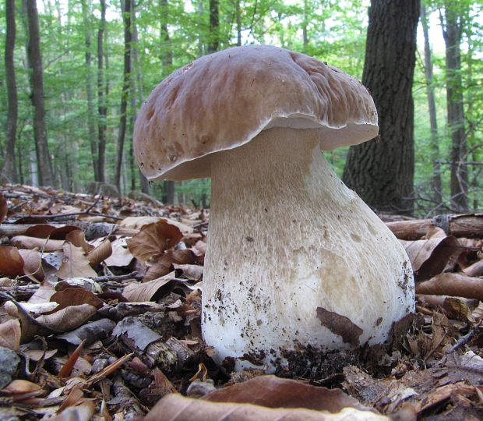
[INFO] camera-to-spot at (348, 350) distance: 11.0 inches
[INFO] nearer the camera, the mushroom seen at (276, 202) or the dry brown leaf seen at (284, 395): The dry brown leaf
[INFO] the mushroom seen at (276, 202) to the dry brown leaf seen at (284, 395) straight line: 4.3 inches
